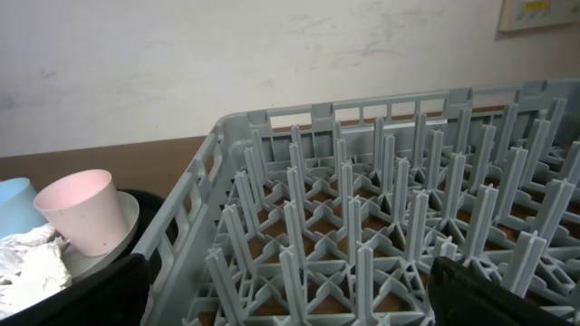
### State the distance between the gripper fingertips and the plate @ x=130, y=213. Report lengths in centimeters. Answer in a sentence.
I'd put it at 35 centimeters.

### fingertips to the crumpled white tissue under 42 centimeters?
yes

### How much approach distance remains between the fingertips and the smooth tapered pale-pink cup (centimeters)? Tell me briefly.
Close to 18 centimeters.

### What side-to-side motion aligns the claw with the smooth tapered pale-pink cup (centimeters)? Answer in a sentence.
I'd say 22 centimeters left.

